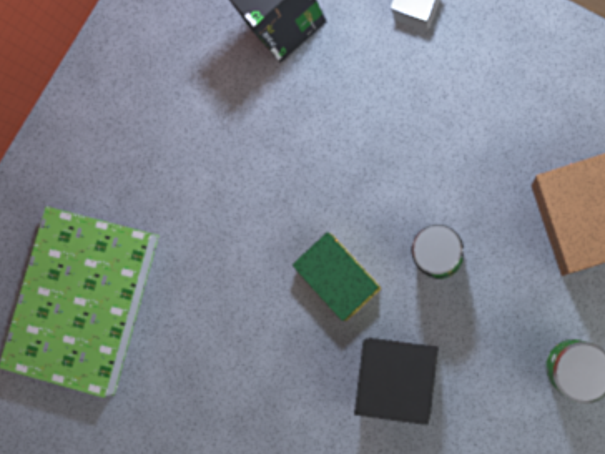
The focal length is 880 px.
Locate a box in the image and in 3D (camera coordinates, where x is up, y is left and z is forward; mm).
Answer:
[275,2], at (279, 33, 1099)

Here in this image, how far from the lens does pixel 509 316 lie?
1.17 meters

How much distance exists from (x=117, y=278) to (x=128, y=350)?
104mm

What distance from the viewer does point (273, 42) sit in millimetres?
1185

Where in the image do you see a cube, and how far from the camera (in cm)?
(416, 2), 118.3 cm

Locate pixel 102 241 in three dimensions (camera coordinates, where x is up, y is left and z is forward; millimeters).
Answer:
(-20, 274, 1248)

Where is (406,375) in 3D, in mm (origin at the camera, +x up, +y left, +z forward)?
(-186, -131, 1103)

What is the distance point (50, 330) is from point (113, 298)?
0.10m

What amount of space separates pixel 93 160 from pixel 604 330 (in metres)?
0.75

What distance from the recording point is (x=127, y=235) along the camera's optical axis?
4.077ft

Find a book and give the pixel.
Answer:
[78, 301]

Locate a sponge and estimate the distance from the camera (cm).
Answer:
(336, 276), 117.8 cm

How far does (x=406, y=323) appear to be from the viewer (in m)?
1.19

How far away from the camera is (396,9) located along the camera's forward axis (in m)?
1.19

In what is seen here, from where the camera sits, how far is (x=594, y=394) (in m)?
1.04

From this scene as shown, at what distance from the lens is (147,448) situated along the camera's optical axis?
4.078 feet

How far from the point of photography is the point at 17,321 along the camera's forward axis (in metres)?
1.26
